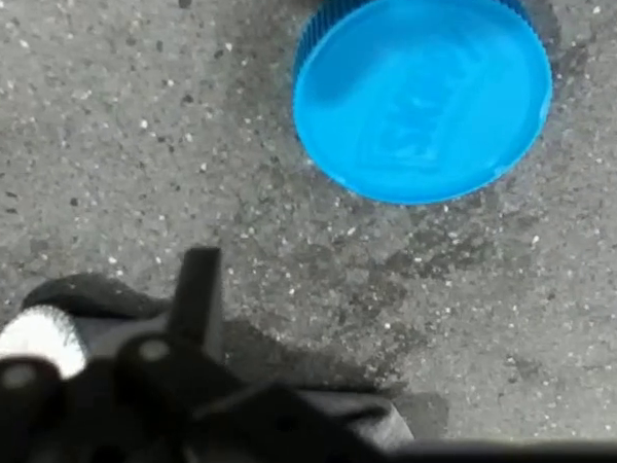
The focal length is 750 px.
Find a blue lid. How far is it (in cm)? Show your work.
Location: (424, 92)
Edge pixels: (292, 79), (552, 79)
Size in pixels = 552 − 292 = 260 px
Physical size ≈ 7.1 cm
Distance from the camera = focal length × physical size / size in pixels = 750 × 7.1 / 260 = 20.5 cm
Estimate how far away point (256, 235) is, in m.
0.265
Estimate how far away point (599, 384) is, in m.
0.315
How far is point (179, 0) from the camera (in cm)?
21.1
